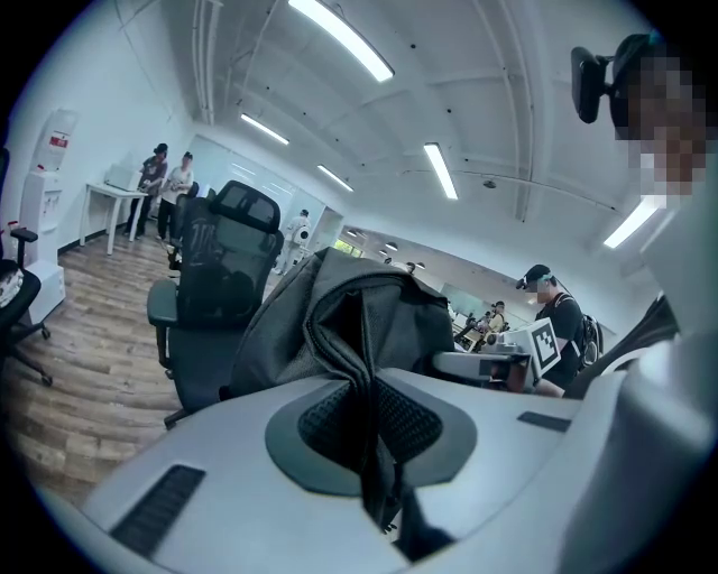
In this image, the depth of the office chair at (219,280) is roughly 0.7 m.
Comparing how far the spot at pixel (217,219) and the spot at pixel (395,161) are from the camera, the farther is the spot at pixel (395,161).
Between the spot at pixel (431,136) and the spot at pixel (503,357), the one more in the foreground is the spot at pixel (503,357).
